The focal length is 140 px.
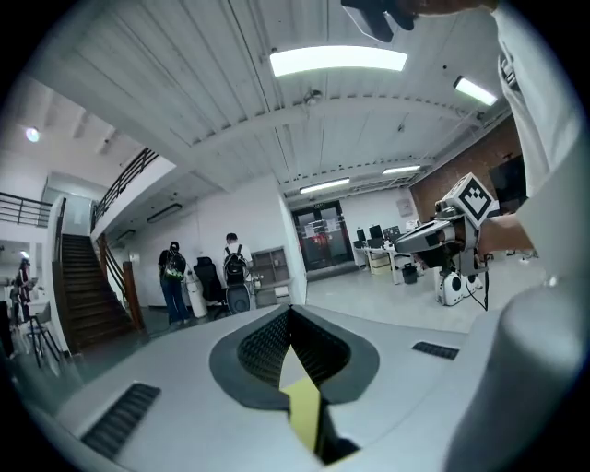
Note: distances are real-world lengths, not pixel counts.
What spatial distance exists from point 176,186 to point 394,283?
15.774 feet

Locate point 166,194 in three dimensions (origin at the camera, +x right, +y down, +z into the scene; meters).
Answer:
(-2.557, -0.889, 2.183)

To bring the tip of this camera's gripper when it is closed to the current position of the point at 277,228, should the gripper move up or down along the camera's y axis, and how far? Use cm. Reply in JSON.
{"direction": "up", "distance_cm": 23.0}

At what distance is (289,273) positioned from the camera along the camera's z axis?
2.409m

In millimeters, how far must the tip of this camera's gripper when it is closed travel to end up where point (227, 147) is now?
2358

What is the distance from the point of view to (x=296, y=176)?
316.6 centimetres

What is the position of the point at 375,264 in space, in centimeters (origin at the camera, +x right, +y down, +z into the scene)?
(224.4, 71.4, 339.1)

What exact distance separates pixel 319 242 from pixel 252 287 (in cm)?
282.7

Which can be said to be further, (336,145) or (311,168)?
(311,168)

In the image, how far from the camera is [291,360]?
4.037 ft

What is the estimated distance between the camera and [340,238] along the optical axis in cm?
429.3

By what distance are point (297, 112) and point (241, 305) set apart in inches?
101.93

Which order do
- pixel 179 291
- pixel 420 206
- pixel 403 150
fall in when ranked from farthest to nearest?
1. pixel 420 206
2. pixel 403 150
3. pixel 179 291

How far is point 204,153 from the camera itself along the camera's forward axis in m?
1.526

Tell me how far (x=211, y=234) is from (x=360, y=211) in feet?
14.197

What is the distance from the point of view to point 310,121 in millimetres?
1650

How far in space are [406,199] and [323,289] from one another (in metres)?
4.397

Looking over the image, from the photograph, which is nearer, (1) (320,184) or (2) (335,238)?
(1) (320,184)

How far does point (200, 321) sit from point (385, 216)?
18.799ft

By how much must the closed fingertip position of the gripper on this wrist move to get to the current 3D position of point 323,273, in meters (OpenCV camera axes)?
(0.997, 1.118, 4.308)

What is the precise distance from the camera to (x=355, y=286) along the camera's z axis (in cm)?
305.0

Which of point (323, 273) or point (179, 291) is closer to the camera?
point (179, 291)

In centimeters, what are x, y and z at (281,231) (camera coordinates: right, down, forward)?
(-19.9, -10.8, 254.4)

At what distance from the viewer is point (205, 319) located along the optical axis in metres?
2.033

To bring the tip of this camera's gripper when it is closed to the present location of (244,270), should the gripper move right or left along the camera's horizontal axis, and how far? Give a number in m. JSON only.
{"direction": "left", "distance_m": 0.669}

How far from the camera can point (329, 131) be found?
1.904 metres

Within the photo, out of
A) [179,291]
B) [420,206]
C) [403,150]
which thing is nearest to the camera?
[179,291]
